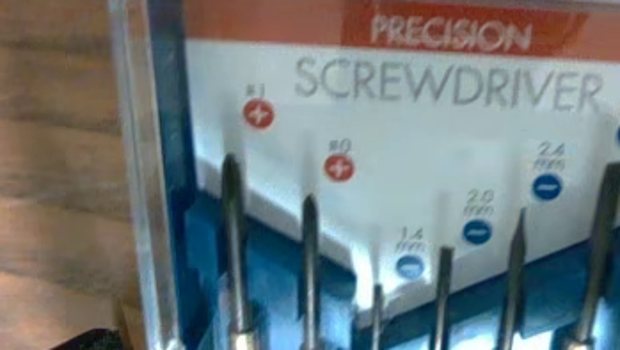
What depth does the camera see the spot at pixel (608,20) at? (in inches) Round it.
3
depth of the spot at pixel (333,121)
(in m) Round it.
0.08
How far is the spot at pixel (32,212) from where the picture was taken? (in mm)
101
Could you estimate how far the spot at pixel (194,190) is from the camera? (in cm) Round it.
9
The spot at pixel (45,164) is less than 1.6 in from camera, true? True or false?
false
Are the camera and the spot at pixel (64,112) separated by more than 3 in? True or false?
true
